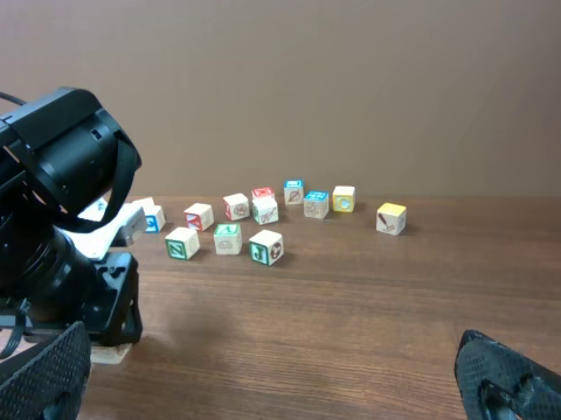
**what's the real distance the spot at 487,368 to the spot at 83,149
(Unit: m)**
Roughly 0.228 meters.

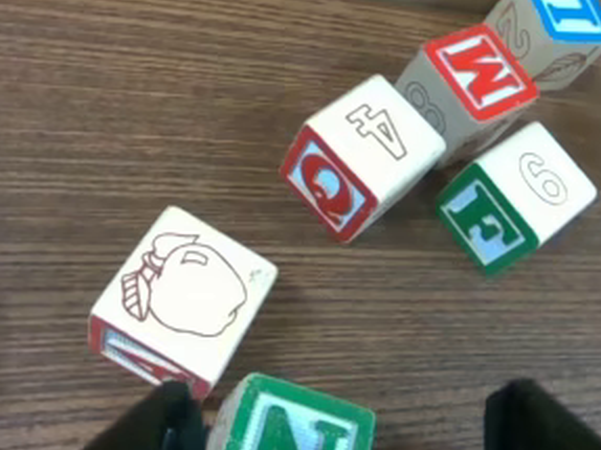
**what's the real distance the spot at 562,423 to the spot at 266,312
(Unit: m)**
Roughly 0.116 meters.

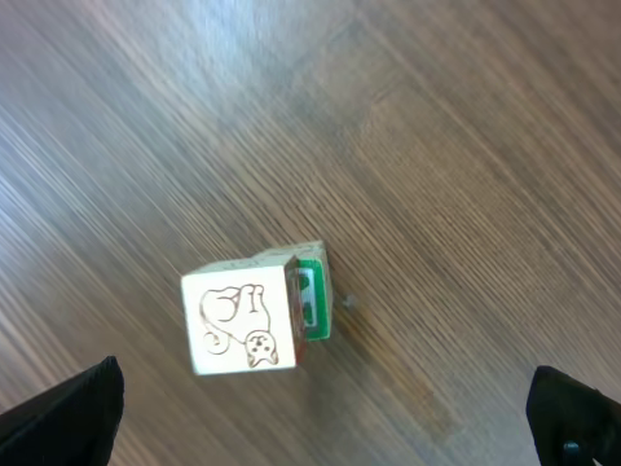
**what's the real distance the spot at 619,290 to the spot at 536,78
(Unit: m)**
Roughly 0.112 meters.

